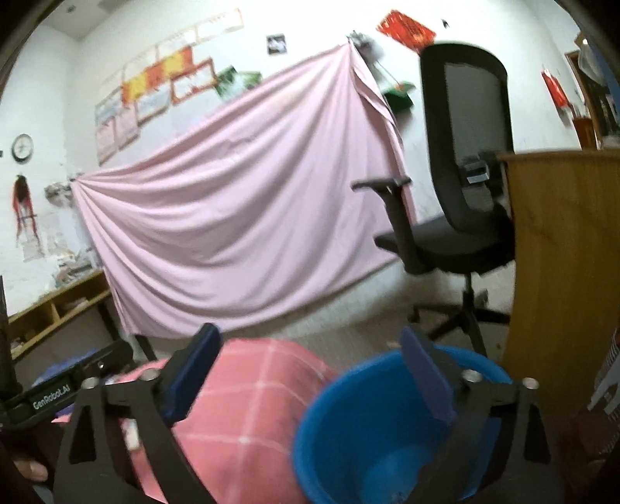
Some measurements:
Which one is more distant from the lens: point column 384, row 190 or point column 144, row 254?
Point column 144, row 254
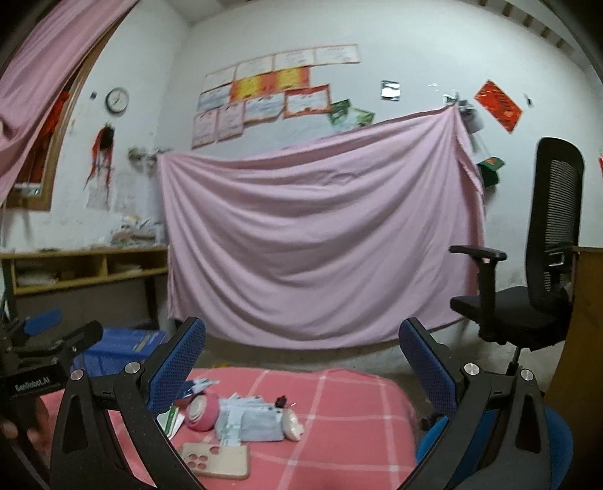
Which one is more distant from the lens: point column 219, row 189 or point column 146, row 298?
Point column 146, row 298
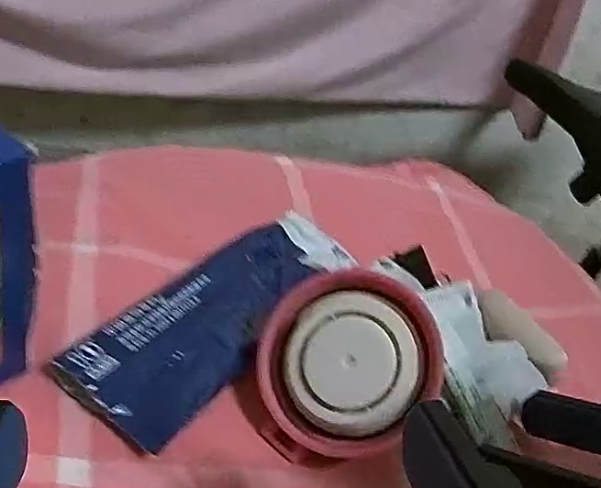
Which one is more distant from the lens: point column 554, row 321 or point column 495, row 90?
Point column 495, row 90
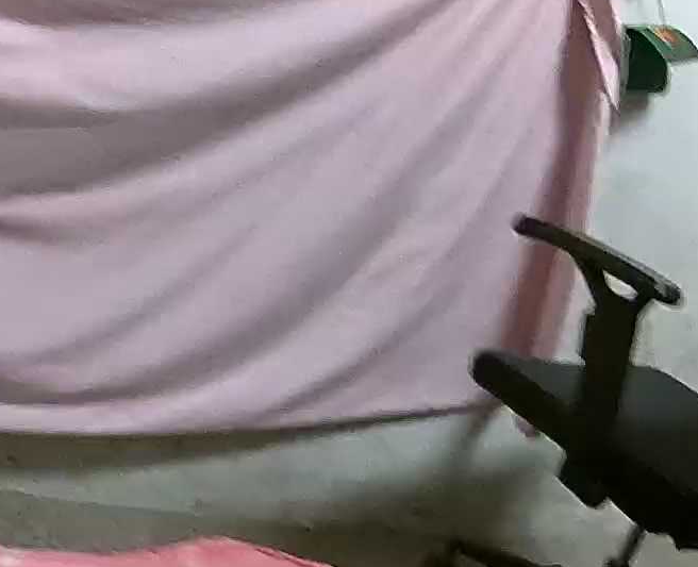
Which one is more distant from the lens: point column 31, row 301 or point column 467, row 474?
Point column 467, row 474
